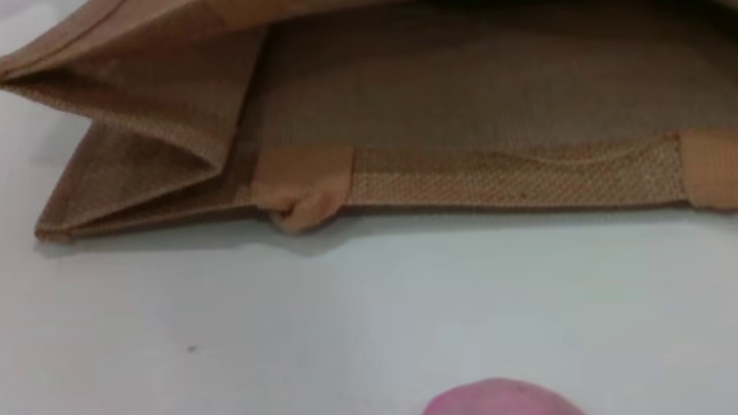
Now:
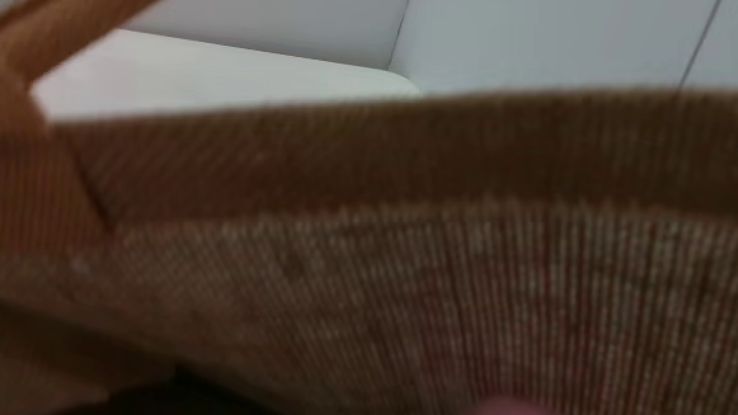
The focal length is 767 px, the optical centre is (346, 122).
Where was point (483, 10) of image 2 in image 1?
out of view
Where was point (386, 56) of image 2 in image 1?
out of view
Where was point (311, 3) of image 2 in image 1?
out of view
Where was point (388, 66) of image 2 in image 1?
out of view
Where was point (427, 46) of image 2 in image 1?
out of view
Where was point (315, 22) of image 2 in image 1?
out of view
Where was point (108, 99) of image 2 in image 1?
out of view
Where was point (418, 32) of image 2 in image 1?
out of view
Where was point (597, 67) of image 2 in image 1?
out of view
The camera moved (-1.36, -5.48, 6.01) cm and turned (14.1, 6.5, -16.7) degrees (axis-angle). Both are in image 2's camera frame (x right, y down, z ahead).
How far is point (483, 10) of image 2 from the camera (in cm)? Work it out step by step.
Same point in image 1: out of view, so can't triangulate
Depth ≈ 71.8 cm
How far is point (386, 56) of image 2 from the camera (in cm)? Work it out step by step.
Same point in image 1: out of view, so can't triangulate
Depth ≈ 87.3 cm
